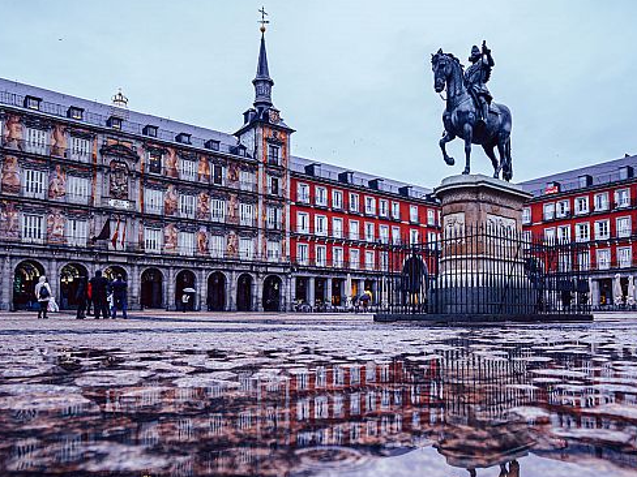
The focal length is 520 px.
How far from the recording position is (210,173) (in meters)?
32.9

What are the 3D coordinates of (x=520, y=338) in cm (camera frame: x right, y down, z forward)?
(154, 76, 397)

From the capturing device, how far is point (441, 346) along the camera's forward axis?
3103 mm

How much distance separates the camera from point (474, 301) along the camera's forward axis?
27.9ft

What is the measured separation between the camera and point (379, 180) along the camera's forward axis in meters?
42.7

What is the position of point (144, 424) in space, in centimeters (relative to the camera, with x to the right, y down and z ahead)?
(-34, 36, 102)

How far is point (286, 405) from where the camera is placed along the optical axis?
1221mm

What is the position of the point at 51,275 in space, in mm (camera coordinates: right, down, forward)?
(-13374, 1861, 26097)

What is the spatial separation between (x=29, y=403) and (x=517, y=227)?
997 centimetres

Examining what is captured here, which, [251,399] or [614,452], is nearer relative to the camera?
[614,452]

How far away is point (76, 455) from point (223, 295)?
32836mm

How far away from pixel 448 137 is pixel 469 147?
0.78 metres

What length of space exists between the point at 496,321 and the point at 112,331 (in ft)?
17.4

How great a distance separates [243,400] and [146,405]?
0.75ft

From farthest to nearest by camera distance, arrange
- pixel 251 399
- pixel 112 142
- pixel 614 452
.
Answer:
pixel 112 142 → pixel 251 399 → pixel 614 452

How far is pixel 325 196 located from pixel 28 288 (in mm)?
19751

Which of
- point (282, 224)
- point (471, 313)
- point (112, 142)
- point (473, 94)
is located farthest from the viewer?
point (282, 224)

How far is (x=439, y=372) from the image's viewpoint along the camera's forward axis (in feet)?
6.10

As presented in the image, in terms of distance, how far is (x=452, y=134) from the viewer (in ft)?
33.3

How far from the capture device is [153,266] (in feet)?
95.9

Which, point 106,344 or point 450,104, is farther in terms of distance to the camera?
point 450,104

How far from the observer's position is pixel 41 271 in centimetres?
2663

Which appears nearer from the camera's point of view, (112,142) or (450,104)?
(450,104)
